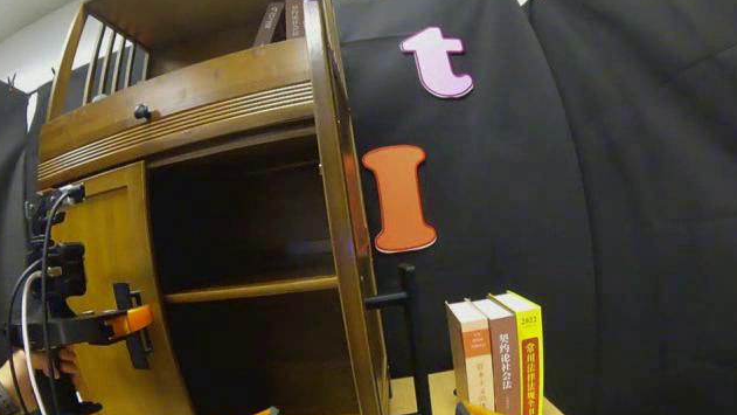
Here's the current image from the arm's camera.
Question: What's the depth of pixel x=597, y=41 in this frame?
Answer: Close to 86.7 centimeters.

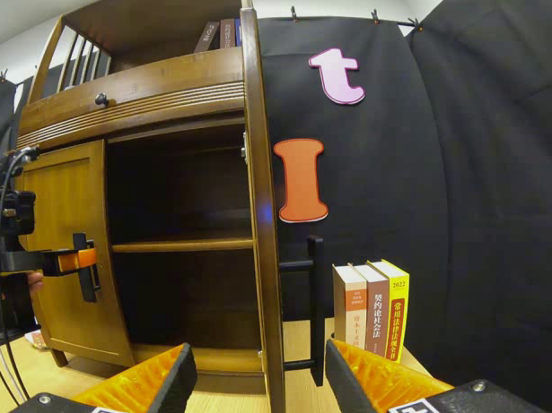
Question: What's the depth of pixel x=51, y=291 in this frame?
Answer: Close to 47.7 centimeters.

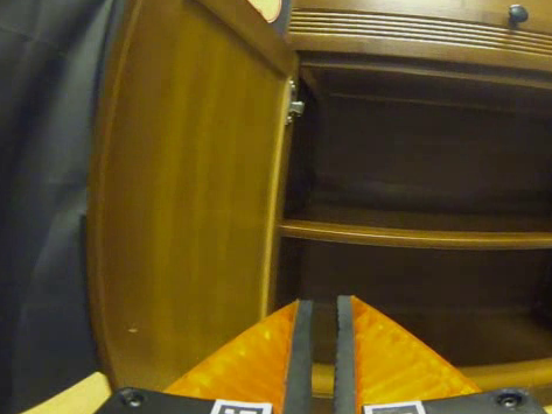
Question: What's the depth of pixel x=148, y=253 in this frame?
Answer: Close to 21.1 centimeters.

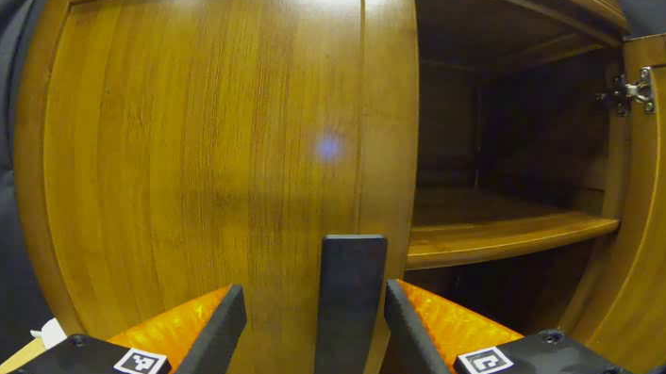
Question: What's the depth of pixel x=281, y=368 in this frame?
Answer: Close to 19.1 centimeters.

